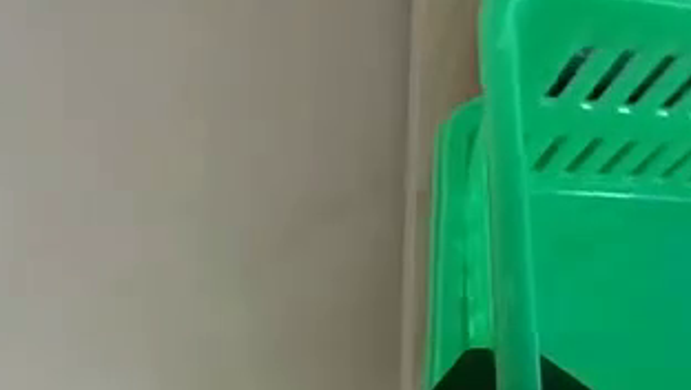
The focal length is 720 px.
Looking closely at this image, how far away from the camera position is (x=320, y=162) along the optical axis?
0.246 meters

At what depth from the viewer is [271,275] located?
0.238 metres

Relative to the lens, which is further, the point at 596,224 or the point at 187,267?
the point at 187,267

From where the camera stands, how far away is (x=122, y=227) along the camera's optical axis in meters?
0.233

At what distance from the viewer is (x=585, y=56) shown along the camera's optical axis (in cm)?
12.6

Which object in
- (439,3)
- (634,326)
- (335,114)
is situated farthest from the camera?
(335,114)

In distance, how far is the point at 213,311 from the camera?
233mm

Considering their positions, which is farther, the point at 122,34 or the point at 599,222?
the point at 122,34

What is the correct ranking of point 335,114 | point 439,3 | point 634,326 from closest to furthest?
point 634,326 → point 439,3 → point 335,114

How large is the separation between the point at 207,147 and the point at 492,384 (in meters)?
0.171

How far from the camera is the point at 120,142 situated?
0.778ft

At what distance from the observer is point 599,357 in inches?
6.15

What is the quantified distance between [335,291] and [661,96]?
13.3cm

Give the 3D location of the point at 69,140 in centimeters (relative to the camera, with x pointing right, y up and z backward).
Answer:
(-8.2, 1.6, -23.5)

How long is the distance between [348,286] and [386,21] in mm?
94

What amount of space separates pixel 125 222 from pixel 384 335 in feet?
0.292

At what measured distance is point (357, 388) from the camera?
0.236 meters

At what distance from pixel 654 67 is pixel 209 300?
155 millimetres

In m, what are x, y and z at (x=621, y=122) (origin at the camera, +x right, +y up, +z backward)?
(0.057, 0.015, -0.144)

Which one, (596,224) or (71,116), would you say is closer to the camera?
(596,224)

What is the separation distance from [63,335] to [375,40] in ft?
0.453

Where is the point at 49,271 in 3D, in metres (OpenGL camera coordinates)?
(-0.087, -0.024, -0.228)

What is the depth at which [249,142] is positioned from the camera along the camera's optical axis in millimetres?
243
